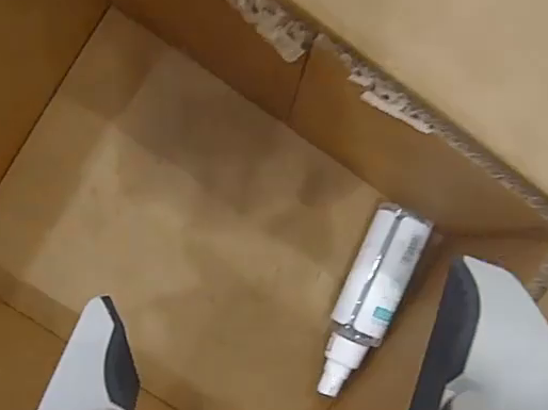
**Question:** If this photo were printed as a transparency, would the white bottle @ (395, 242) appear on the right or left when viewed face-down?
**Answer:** Left

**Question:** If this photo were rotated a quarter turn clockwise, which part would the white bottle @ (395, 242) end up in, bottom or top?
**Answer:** Bottom

